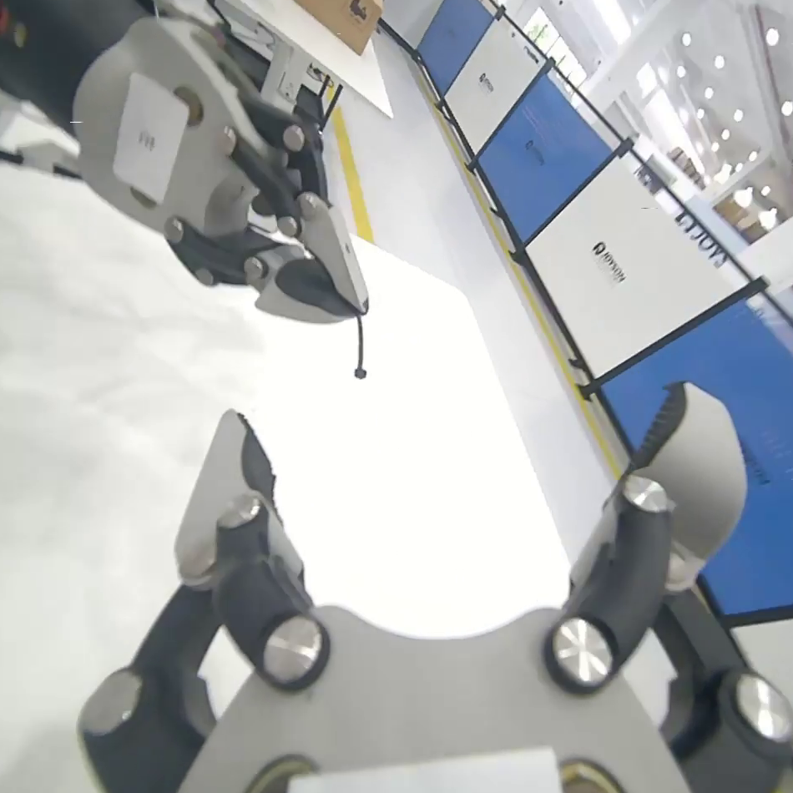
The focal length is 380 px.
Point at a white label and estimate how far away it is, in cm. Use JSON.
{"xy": [153, 118], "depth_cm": 18.2}
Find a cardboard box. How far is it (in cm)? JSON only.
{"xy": [345, 1], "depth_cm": 118.9}
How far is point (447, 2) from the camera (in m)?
4.149
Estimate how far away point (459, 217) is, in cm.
273.3
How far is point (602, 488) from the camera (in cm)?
199.4
